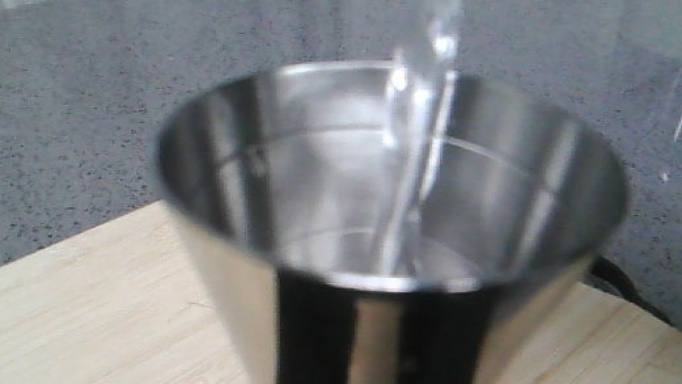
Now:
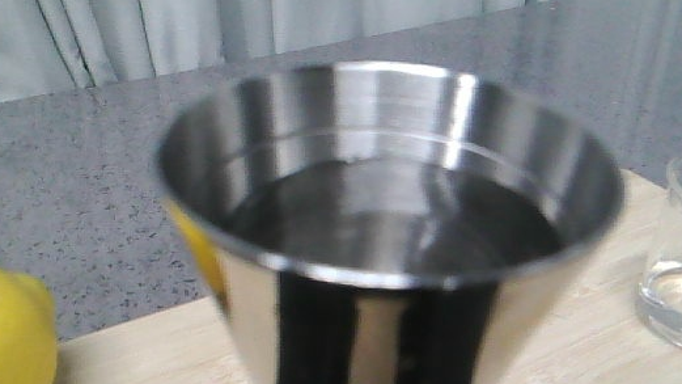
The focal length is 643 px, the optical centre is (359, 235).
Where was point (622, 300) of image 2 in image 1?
hidden
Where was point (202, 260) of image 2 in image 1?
moved
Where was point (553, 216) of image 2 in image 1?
moved
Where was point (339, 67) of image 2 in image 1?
moved
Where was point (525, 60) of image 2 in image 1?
[285, 6]
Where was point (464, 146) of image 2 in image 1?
moved
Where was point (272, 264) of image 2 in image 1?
moved
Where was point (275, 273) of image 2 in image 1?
moved
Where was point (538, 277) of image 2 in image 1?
moved
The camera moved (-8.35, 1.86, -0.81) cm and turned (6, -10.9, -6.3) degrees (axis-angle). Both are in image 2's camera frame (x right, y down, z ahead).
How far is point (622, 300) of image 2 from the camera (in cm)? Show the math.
In image 1: hidden, so can't triangulate
Depth ≈ 26.5 cm
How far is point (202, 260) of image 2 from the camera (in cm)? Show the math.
In image 1: it moved, so can't triangulate
Depth ≈ 6.2 cm
